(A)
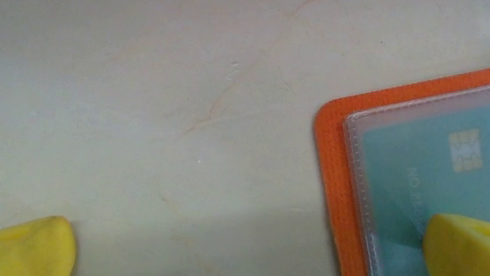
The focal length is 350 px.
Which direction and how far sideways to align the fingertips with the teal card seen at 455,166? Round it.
Right: 6 cm.

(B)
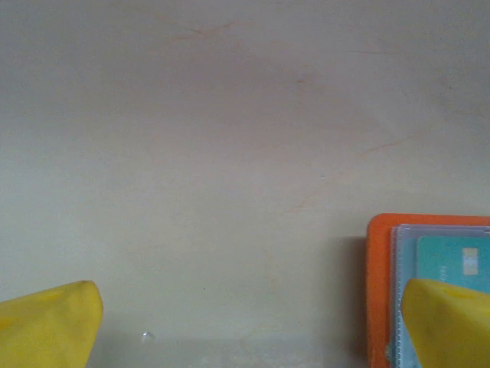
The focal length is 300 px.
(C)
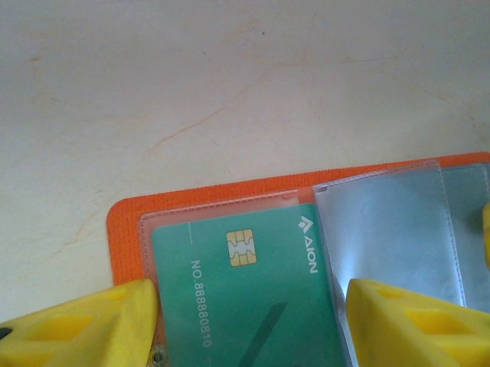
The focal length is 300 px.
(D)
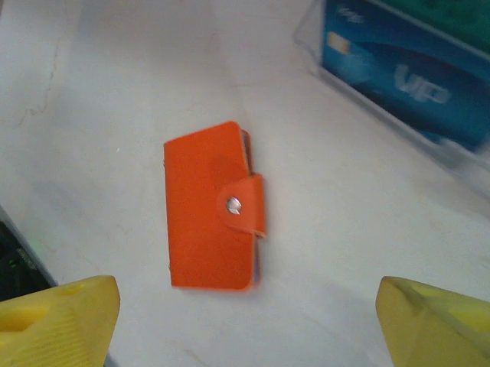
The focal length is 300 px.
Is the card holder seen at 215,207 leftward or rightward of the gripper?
Left.

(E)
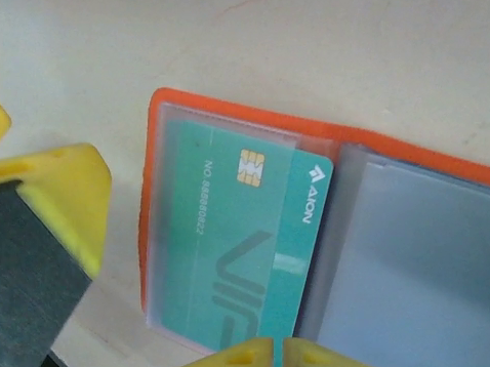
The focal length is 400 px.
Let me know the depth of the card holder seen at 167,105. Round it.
17 cm.

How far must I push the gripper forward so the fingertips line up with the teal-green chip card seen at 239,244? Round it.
6 cm.

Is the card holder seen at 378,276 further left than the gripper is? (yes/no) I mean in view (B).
No.

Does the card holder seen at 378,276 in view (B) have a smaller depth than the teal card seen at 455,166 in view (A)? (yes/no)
No.

